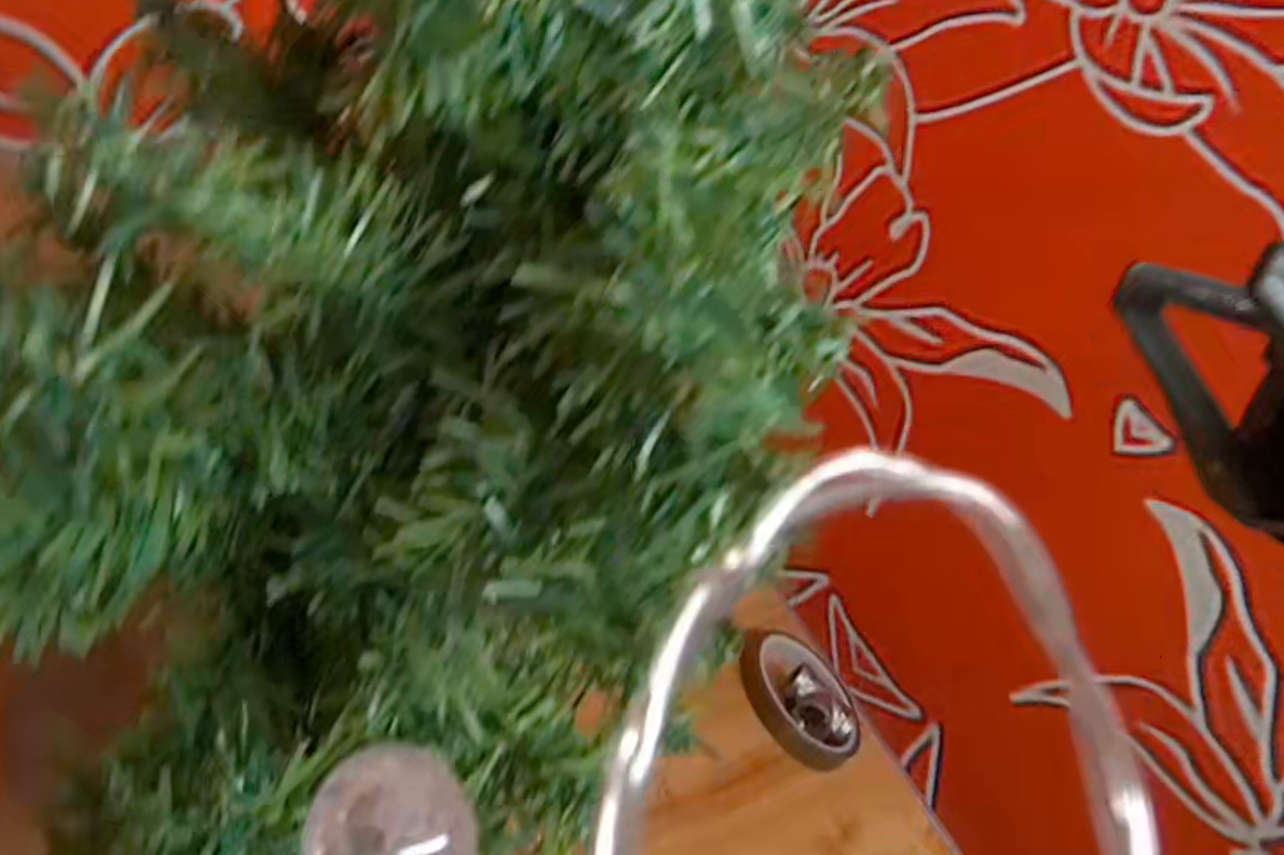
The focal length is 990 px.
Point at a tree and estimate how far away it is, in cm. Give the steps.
Pixel: (373, 362)
Endpoints: (184, 9), (813, 387)
Size in pixels = √((813 − 184)² + (387 − 9)²) = 734 px
Real size ≈ 17.1 cm
Distance from the camera = focal length × real size ÷ size in pixels = 990 × 17.1 ÷ 734 = 23.1 cm
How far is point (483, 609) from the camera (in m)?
0.216
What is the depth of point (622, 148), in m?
0.202
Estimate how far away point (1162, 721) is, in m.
0.672
